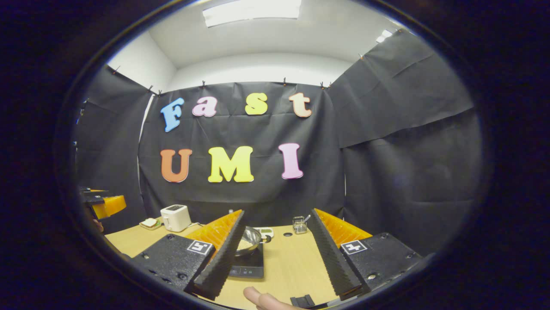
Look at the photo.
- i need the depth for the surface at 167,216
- Measured from the camera, the surface at 167,216 is 0.579 m away.
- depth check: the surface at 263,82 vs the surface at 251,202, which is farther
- Comparing how far the surface at 263,82 and the surface at 251,202 are from the camera, the farther is the surface at 263,82.
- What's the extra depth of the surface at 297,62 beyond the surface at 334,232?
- The surface at 297,62 is farther from the camera than the surface at 334,232 by 1.485 m.
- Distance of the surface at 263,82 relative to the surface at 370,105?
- From the surface at 370,105 to the surface at 263,82 it is 1.005 m.
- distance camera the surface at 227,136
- The camera is separated from the surface at 227,136 by 1.053 m.
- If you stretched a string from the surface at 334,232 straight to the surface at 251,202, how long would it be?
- A straight line from the surface at 334,232 to the surface at 251,202 would be 0.975 m long.
